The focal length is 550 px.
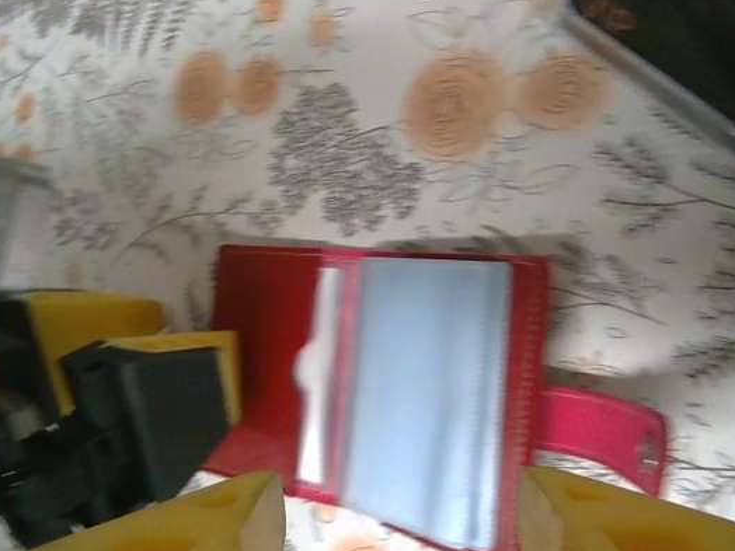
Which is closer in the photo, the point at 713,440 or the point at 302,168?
the point at 713,440

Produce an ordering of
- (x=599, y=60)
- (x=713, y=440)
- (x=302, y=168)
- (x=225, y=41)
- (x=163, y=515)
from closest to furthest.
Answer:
(x=163, y=515), (x=713, y=440), (x=599, y=60), (x=302, y=168), (x=225, y=41)

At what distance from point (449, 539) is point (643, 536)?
0.396ft

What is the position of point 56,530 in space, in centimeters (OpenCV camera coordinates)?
(-9.8, 8.1, 17.5)

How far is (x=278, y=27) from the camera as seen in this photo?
0.863 feet

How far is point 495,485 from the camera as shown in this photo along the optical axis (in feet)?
0.566

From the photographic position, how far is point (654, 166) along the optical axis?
170 mm

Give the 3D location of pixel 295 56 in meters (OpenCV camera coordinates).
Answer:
(-0.033, -0.101, 0.256)

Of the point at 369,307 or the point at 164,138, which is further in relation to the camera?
the point at 164,138

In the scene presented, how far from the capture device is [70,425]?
0.593ft

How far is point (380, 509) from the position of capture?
0.642ft

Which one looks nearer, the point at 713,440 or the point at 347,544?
the point at 713,440

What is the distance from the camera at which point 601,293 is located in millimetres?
176

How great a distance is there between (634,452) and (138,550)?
143 mm

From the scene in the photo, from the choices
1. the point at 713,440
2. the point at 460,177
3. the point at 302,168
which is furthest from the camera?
the point at 302,168

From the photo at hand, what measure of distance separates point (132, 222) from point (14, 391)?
16.1cm

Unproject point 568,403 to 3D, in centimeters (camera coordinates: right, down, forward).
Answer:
(6.4, 4.0, 17.0)

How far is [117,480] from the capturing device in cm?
18.5

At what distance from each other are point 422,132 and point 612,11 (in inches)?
3.10

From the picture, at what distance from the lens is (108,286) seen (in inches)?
12.61

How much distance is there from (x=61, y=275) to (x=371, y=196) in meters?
0.229

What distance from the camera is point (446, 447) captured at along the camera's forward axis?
0.593 ft

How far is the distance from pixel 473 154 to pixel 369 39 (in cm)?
7.4
